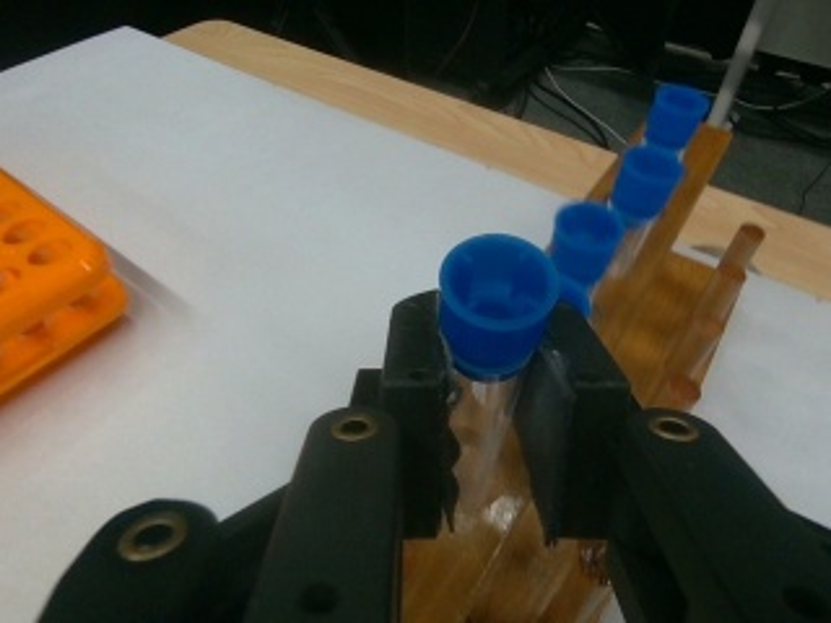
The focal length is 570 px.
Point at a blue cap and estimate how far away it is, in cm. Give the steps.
Position in the image: (679, 107)
Edge pixels: (653, 109), (696, 125)
Apparent size = √((696 − 653)² + (125 − 109)²) = 46 px
Physical size ≈ 1.4 cm
Distance = focal length × physical size / apparent size = 570 × 1.4 / 46 = 17.3 cm
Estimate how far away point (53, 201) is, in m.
0.346
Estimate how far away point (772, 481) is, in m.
0.222
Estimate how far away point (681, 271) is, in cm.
28.0
